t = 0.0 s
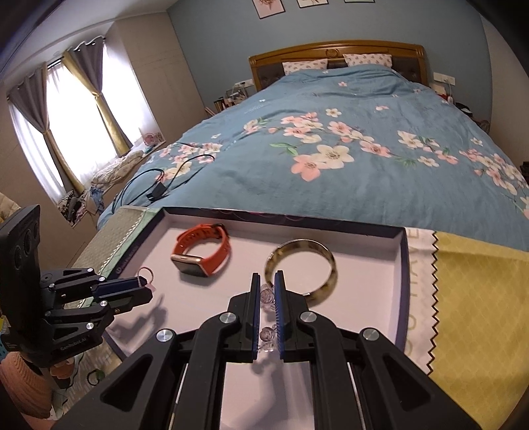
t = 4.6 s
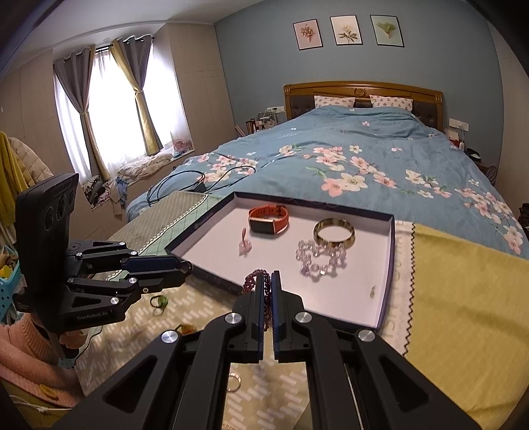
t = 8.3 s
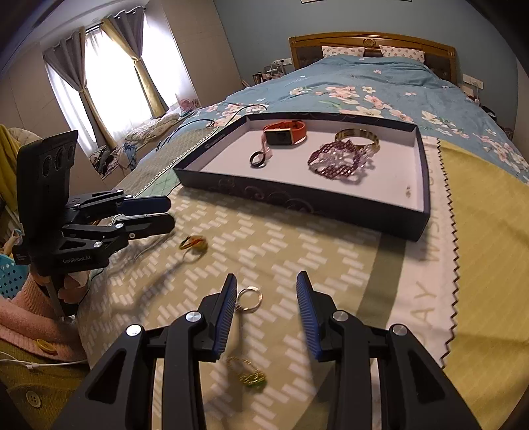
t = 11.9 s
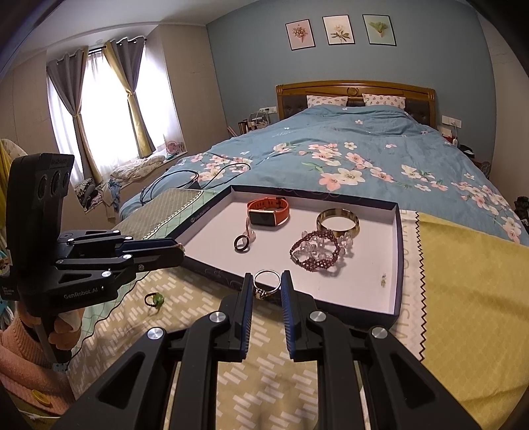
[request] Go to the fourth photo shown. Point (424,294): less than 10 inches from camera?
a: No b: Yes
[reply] b: Yes
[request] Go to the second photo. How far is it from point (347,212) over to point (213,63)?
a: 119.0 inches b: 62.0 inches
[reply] a: 119.0 inches
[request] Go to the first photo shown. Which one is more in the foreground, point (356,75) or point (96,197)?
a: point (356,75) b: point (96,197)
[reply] a: point (356,75)
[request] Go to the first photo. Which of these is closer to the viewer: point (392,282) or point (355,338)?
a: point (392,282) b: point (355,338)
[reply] b: point (355,338)
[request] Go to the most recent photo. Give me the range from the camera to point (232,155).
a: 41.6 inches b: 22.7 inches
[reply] a: 41.6 inches
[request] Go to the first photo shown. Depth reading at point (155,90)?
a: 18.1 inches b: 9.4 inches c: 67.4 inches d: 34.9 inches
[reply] c: 67.4 inches
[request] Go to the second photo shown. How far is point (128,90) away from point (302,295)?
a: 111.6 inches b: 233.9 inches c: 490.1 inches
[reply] a: 111.6 inches
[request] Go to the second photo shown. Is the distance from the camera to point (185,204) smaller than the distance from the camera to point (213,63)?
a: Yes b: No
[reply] a: Yes
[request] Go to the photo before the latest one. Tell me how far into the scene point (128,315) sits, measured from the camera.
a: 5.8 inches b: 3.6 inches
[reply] a: 5.8 inches
